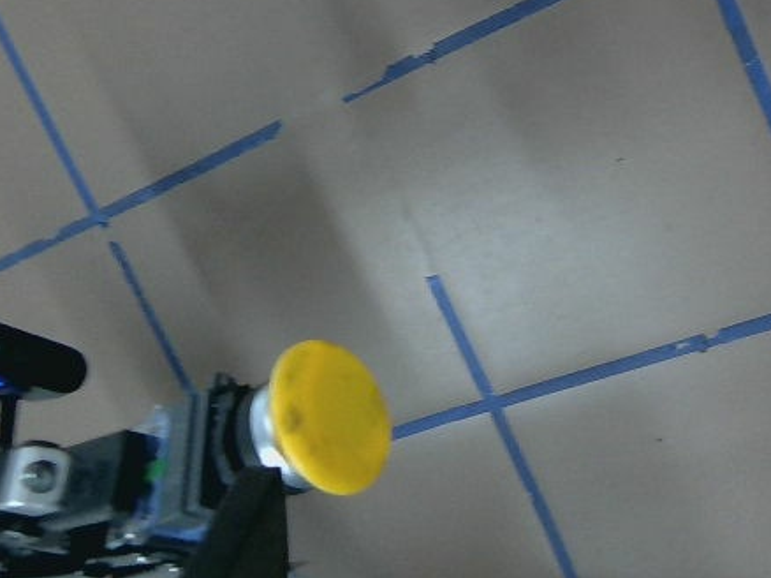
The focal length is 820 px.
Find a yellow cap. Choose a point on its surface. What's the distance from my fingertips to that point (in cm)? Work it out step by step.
Where the fingertips would meet: at (528, 480), depth ~ 16.0 cm
Yellow cap: at (310, 377), depth ~ 36.8 cm
Ahead = object depth - fingertip depth = 36.8 - 16.0 = 20.8 cm
Right of the fingertips ~ -8.3 cm
Down from the fingertips ~ 2.9 cm
Total distance = sqrt(ahead**2 + right**2 + down**2) = sqrt(20.8**2 + (-8.3)**2 + 2.9**2) = 22.6 cm
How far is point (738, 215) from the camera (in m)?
0.517
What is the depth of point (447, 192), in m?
0.594
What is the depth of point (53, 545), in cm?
34.5
